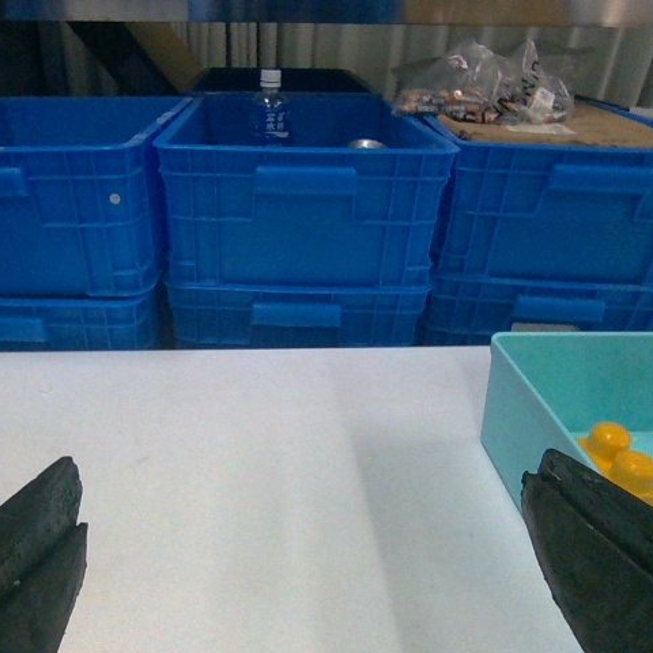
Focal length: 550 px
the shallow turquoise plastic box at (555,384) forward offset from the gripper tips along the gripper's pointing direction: 302 millimeters.
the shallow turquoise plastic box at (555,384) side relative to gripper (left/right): Right.
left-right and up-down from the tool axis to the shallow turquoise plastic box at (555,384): Right: 241 millimeters, then down: 198 millimeters.
